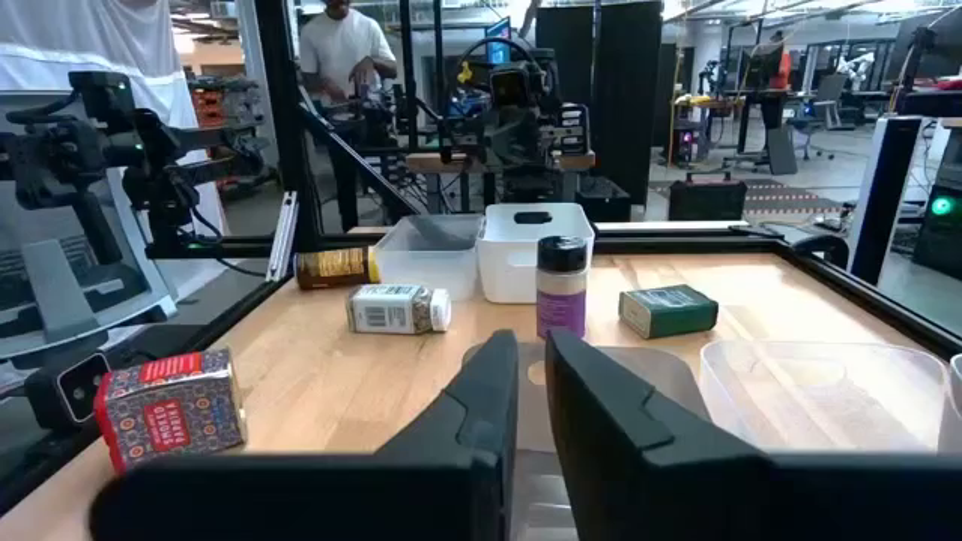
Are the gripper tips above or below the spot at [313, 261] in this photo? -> Below
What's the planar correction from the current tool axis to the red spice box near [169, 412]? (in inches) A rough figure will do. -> Left: 9 in / down: 6 in
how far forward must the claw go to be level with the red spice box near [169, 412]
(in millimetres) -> About 179 mm
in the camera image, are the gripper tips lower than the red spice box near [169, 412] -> No
